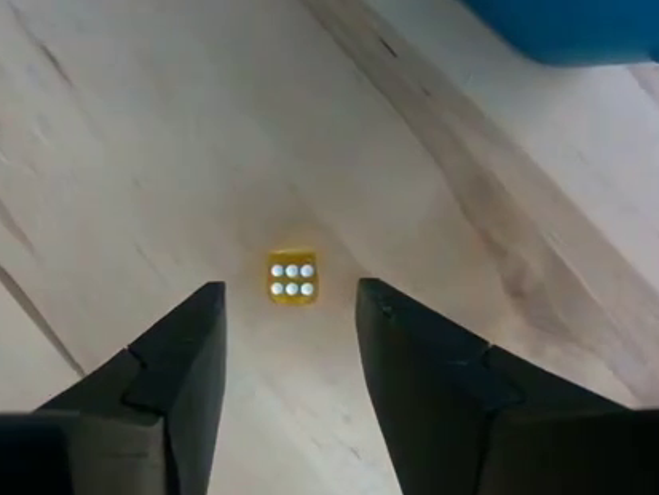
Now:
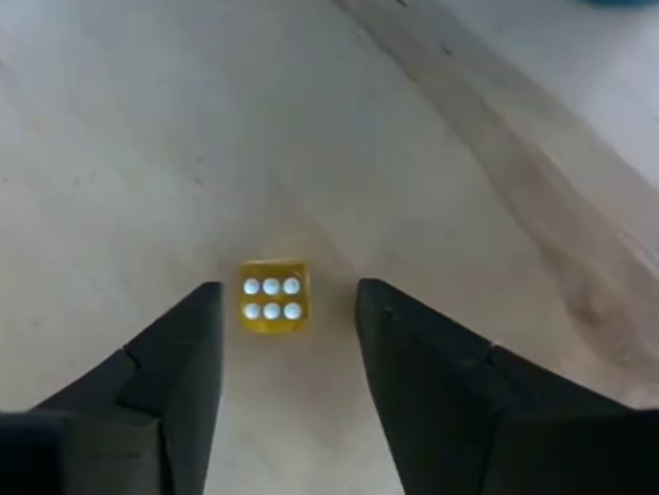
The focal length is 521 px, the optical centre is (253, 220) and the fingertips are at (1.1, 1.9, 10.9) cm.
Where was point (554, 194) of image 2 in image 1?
[499, 204]
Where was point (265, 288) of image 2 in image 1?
[287, 272]
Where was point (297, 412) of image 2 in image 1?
[308, 362]
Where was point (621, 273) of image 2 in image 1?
[544, 263]
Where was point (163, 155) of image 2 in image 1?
[202, 164]
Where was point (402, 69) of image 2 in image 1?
[391, 104]
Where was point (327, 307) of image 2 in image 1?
[333, 287]
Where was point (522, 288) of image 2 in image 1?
[472, 273]
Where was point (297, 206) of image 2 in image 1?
[309, 208]
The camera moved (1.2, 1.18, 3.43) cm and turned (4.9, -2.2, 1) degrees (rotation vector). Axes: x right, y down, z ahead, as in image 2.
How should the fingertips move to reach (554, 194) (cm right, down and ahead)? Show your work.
Match in image 1: (499, 204)
Lens distortion: small
Without the rotation = (499, 204) rotated by (-4.9, 2.2, -1) degrees = (524, 244)
Parallax in y = 244 - 194 = 50 px
Pixels from centre = 244 - 220 = 24 px
Depth = (focal length * move down - pixels from centre * move ahead) / parallax = (521 * 1.18 - 24 * 3.43) / 50 = (614.78 - 82.32) / 50 = 532.46 / 50 = 10.6 cm
Right of the camera = (x - centre x) * depth / focal length = (554 - 253) * 10.6 / 521 = 6.1 cm
Down from the camera = (y - centre y) * depth / focal length = (194 - 220) * 10.6 / 521 = -0.5 cm
From the fingertips = (right, down, depth) - fingertips = (6.1, -0.5, 10.6) - (1.1, 1.9, 10.9) = (5.0, -2.4, -0.3) cm
If I closed now, would that point be between the fingertips? no
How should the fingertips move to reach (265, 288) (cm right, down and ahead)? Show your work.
Match in image 1: (287, 272)
Lens distortion: small
Without the rotation = (287, 272) rotated by (-4.9, 2.2, -1) degrees = (309, 317)
Parallax in x = 309 - 265 = 44 px
Pixels from centre = 309 - 253 = 56 px
Depth = (focal length * move right - pixels from centre * move ahead) / parallax = (521 * 1.2 - 56 * 3.43) / 44 = (625.2 - 192.08) / 44 = 433.12 / 44 = 9.8 cm
Right of the camera = (x - centre x) * depth / focal length = (265 - 253) * 9.8 / 521 = 0.2 cm
Down from the camera = (y - centre y) * depth / focal length = (288 - 220) * 9.8 / 521 = 1.3 cm
From the fingertips = (right, down, depth) - fingertips = (0.2, 1.3, 9.8) - (1.1, 1.9, 10.9) = (-0.9, -0.6, -1.1) cm
If I closed now, would that point be between the fingertips? yes
